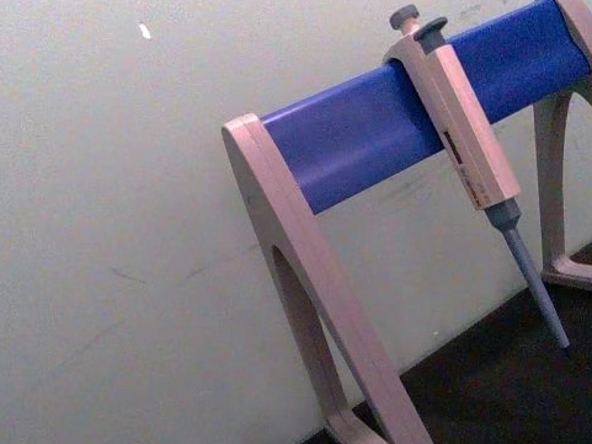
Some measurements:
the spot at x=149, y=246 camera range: 358 millimetres
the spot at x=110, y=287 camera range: 353 millimetres
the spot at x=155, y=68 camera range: 344 millimetres
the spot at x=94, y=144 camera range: 338 millimetres
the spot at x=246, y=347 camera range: 391 millimetres
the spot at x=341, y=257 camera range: 404 millimetres
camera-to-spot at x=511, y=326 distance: 345 millimetres
